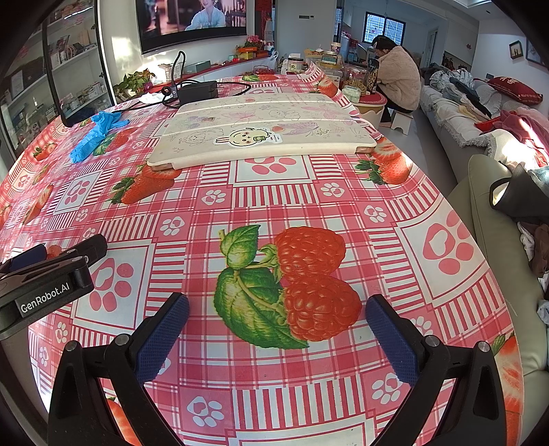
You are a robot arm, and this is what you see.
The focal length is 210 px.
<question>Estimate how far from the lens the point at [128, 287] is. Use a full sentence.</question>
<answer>The point at [128, 287] is at a depth of 112 millimetres.</answer>
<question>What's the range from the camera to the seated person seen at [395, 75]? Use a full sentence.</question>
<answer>The range from the camera to the seated person seen at [395, 75] is 1103 millimetres.</answer>
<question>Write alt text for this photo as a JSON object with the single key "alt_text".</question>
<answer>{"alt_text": "A black gripper above a table with a red and white strawberry-patterned tablecloth, with a person and a sofa in the background."}</answer>
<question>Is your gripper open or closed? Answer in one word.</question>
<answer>Open</answer>
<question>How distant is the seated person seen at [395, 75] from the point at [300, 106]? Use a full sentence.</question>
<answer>Between the point at [300, 106] and the seated person seen at [395, 75], the distance is 1615 millimetres.</answer>
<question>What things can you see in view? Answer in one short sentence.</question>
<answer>I can see a patterned tablecloth, a pale folded board with a cartoon face, a blue crumpled item, black cables, a TV screen, a person and a sofa.</answer>
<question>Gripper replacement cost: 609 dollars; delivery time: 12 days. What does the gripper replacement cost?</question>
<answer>609 dollars</answer>
